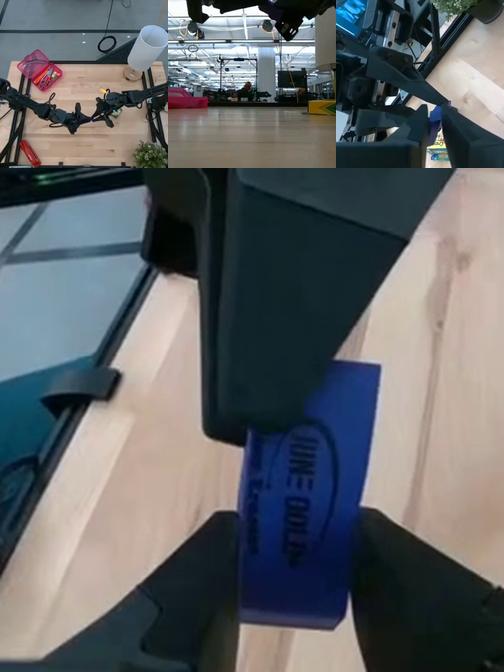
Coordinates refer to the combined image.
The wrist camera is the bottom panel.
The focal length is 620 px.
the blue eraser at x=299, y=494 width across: 0.020 m.
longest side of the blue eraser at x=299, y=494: 0.040 m.
